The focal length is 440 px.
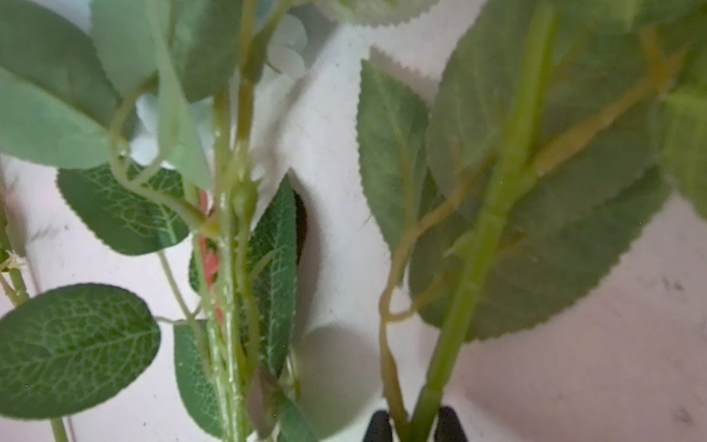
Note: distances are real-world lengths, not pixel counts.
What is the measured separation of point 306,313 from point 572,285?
0.078 meters

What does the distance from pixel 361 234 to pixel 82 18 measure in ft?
0.257

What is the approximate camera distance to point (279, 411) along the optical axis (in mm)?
121

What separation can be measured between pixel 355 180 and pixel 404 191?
0.020 m

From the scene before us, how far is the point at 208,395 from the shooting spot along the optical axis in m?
0.145

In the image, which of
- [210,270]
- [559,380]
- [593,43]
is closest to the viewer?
[593,43]

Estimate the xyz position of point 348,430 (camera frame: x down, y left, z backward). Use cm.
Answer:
(5.4, 0.0, -13.1)

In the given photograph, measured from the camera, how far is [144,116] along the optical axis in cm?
10.4

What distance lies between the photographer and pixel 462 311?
8.5 centimetres

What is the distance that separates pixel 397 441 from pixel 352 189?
0.058 metres

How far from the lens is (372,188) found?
0.363 feet

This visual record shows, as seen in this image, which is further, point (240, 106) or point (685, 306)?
point (240, 106)

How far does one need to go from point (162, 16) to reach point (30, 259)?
0.239m

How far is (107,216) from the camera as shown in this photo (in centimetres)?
12.9

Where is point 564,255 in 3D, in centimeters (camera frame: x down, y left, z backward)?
(0.6, -4.1, -8.2)

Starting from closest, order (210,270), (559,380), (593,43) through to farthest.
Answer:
(593,43)
(559,380)
(210,270)

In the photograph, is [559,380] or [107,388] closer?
[559,380]

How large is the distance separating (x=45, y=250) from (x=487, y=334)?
0.824 feet

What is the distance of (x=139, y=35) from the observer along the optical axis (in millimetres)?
97

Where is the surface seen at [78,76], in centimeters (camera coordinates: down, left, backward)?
(-3.0, 5.9, -10.2)

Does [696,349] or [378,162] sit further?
[378,162]

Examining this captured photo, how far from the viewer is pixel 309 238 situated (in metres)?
0.133

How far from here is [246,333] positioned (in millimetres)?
126
